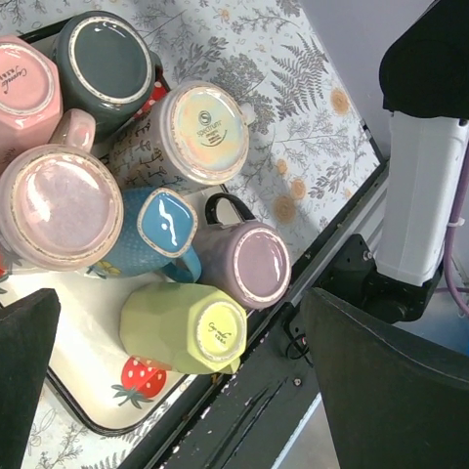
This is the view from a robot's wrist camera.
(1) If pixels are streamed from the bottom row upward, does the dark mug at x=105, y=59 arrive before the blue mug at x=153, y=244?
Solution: no
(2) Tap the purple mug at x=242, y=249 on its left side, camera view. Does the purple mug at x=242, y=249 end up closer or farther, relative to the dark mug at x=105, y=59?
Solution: farther
